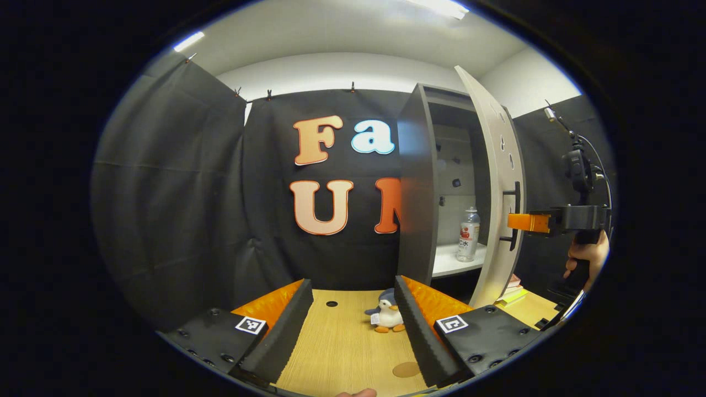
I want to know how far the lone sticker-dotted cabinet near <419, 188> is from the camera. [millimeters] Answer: Close to 533 mm.
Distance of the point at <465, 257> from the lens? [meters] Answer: Estimated at 0.477 m.
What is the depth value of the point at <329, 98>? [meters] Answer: The camera is 0.939 m from the point at <329, 98>.
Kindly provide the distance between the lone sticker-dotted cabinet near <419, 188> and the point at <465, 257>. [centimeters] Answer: About 31.8 cm.
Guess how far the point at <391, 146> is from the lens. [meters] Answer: The depth is 0.915 m.
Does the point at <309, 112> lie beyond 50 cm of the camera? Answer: Yes
